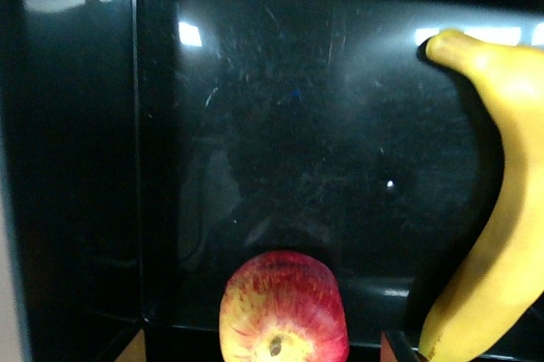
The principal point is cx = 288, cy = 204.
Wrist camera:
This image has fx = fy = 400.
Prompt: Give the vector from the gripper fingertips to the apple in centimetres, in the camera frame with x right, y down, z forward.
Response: (0.7, -0.5, 3.0)

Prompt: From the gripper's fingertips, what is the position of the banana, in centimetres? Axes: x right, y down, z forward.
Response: (12.8, -5.8, 3.9)

